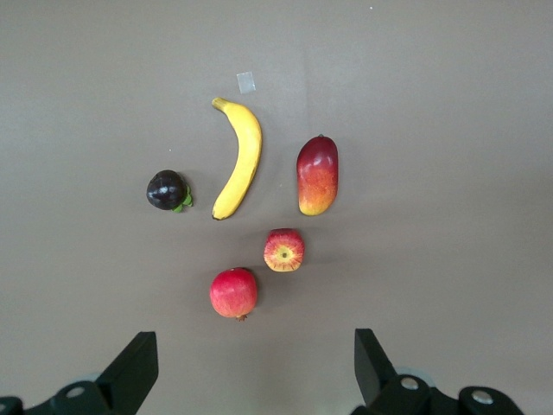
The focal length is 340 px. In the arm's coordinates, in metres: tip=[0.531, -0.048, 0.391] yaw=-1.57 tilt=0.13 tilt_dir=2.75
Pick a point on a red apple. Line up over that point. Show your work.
Red apple: pixel (282, 255)
Going straight down, the gripper lands at: (284, 199)
Gap right in the picture ≈ -0.002 m
Gap up in the picture ≈ -0.076 m
Picture right, in the arm's axes = (cos(yaw), sin(yaw)) = (cos(-1.57), sin(-1.57)) = (0.001, -1.000)
Picture up, in the arm's axes = (-sin(yaw), cos(yaw)) = (1.000, 0.001)
Move = gap right × picture right + gap up × picture up = -0.002 × (0.001, -1.000) + (-0.076) × (1.000, 0.001) = (-0.076, 0.002) m
Target = tip + move = (0.531, -0.048) + (-0.076, 0.002) = (0.455, -0.046) m
Distance to move = √((-0.076)² + 0.002²) = 0.076 m
Lined up already (within 0.02 m)? 0.076 ≥ 0.02, so no
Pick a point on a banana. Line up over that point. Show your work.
Banana: pixel (243, 120)
Going straight down, the gripper lands at: (284, 199)
Gap right in the picture ≈ -0.060 m
Gap up in the picture ≈ 0.126 m
Picture right, in the arm's axes = (cos(yaw), sin(yaw)) = (cos(-1.57), sin(-1.57)) = (0.001, -1.000)
Picture up, in the arm's axes = (-sin(yaw), cos(yaw)) = (1.000, 0.001)
Move = gap right × picture right + gap up × picture up = -0.060 × (0.001, -1.000) + 0.126 × (1.000, 0.001) = (0.126, 0.060) m
Target = tip + move = (0.531, -0.048) + (0.126, 0.060) = (0.657, 0.012) m
Distance to move = √(0.126² + 0.060²) = 0.140 m
Lined up already (within 0.02 m)? 0.140 ≥ 0.02, so no
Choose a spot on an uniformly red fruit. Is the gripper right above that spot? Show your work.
Uniformly red fruit: pixel (233, 291)
Going straight down, the gripper lands at: (284, 199)
Gap right in the picture ≈ -0.080 m
Gap up in the picture ≈ -0.135 m
Picture right, in the arm's axes = (cos(yaw), sin(yaw)) = (cos(-1.57), sin(-1.57)) = (0.001, -1.000)
Picture up, in the arm's axes = (-sin(yaw), cos(yaw)) = (1.000, 0.001)
Move = gap right × picture right + gap up × picture up = -0.080 × (0.001, -1.000) + (-0.135) × (1.000, 0.001) = (-0.135, 0.080) m
Target = tip + move = (0.531, -0.048) + (-0.135, 0.080) = (0.396, 0.032) m
Distance to move = √((-0.135)² + 0.080²) = 0.157 m
Lined up (within 0.02 m)? 0.157 ≥ 0.02, so no
